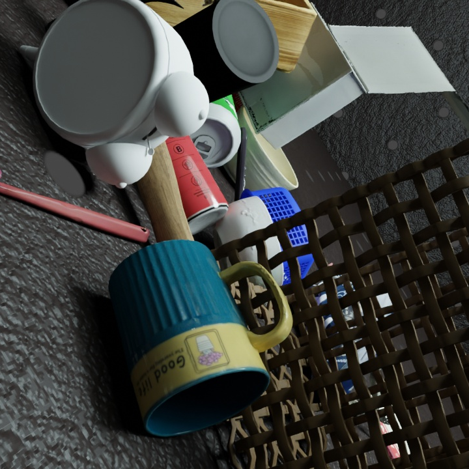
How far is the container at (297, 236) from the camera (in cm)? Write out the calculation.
Edges: (261, 189), (304, 277)
Actual size across the line of sight ≈ 11.7 cm
Apparent size = √((304 - 261)² + (277 - 189)²) = 98 px
Focal length ≈ 600 px
Depth = focal length · actual size / apparent size = 600 · 11.7 / 98 = 71.6 cm
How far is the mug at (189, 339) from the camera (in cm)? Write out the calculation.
Edges: (187, 240), (187, 433)
Actual size across the line of sight ≈ 13.1 cm
Apparent size = 433 - 240 = 193 px
Depth = focal length · actual size / apparent size = 600 · 13.1 / 193 = 40.7 cm
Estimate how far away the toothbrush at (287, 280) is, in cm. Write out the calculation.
Edges: (300, 258), (317, 304)
Actual size across the line of sight ≈ 6.3 cm
Apparent size = √((317 - 300)² + (304 - 258)²) = 49 px
Depth = focal length · actual size / apparent size = 600 · 6.3 / 49 = 77.1 cm
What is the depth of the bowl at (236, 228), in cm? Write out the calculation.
Edges: (235, 200), (262, 286)
Actual size across the line of sight ≈ 9.6 cm
Apparent size = √((262 - 235)² + (286 - 200)²) = 90 px
Depth = focal length · actual size / apparent size = 600 · 9.6 / 90 = 64.0 cm
